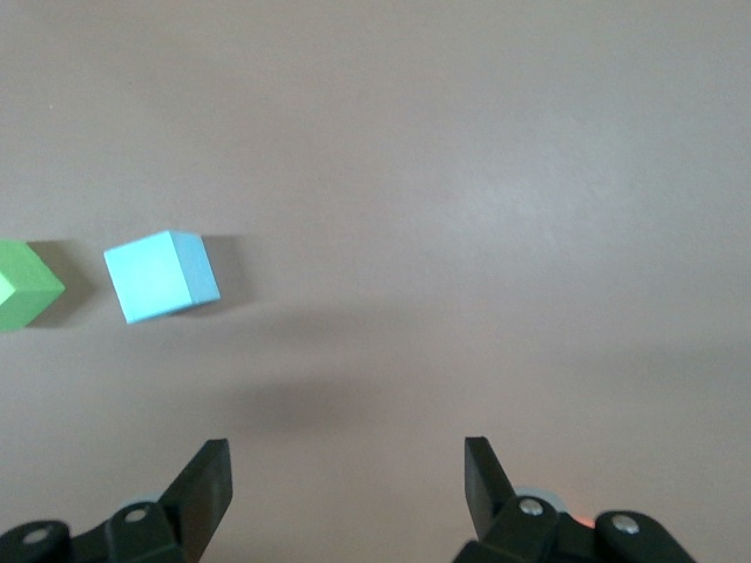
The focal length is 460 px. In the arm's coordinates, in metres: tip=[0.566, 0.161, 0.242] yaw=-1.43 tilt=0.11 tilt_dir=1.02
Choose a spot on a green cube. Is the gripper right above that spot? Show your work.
Green cube: pixel (29, 287)
Going straight down, the gripper lands at: (387, 338)
Error right in the image: about -0.304 m
Error up in the image: about 0.049 m
Image right, in the arm's axes = (cos(yaw), sin(yaw)) = (cos(-1.43), sin(-1.43)) = (0.140, -0.990)
Image up, in the arm's axes = (-sin(yaw), cos(yaw)) = (0.990, 0.140)
Move = error right * image right + error up * image up = -0.304 * (0.140, -0.990) + 0.049 * (0.990, 0.140) = (0.006, 0.308) m
Target = tip + move = (0.566, 0.161) + (0.006, 0.308) = (0.572, 0.469) m
Length of the move = sqrt(0.006^2 + 0.308^2) = 0.308 m
Lined up (within 0.02 m)? 0.308 >= 0.02, so no
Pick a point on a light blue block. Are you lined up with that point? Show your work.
Light blue block: pixel (160, 272)
Going straight down, the gripper lands at: (387, 338)
Error right in the image: about -0.177 m
Error up in the image: about 0.061 m
Image right, in the arm's axes = (cos(yaw), sin(yaw)) = (cos(-1.43), sin(-1.43)) = (0.140, -0.990)
Image up, in the arm's axes = (-sin(yaw), cos(yaw)) = (0.990, 0.140)
Move = error right * image right + error up * image up = -0.177 * (0.140, -0.990) + 0.061 * (0.990, 0.140) = (0.036, 0.184) m
Target = tip + move = (0.566, 0.161) + (0.036, 0.184) = (0.602, 0.345) m
Length of the move = sqrt(0.036^2 + 0.184^2) = 0.187 m
Lined up (within 0.02 m)? 0.187 >= 0.02, so no
